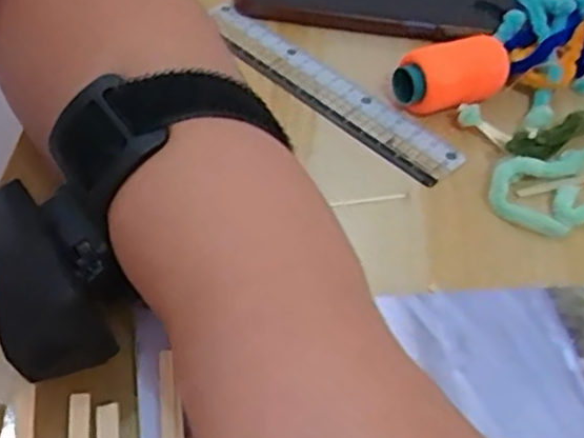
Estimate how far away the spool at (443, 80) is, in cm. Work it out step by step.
Edge pixels: (391, 90), (509, 58)
Real span ≈ 5.8 cm
Span in pixels = √((509 − 391)² + (90 − 58)²) = 122 px
Focal length ≈ 710 px
Distance = focal length × real span / span in pixels = 710 × 5.8 / 122 = 33.8 cm
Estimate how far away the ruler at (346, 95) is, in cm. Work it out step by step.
Edge pixels: (211, 12), (449, 174)
Real span ≈ 14.4 cm
Span in pixels = √((449 − 211)² + (174 − 12)²) = 288 px
Distance = focal length × real span / span in pixels = 710 × 14.4 / 288 = 35.5 cm
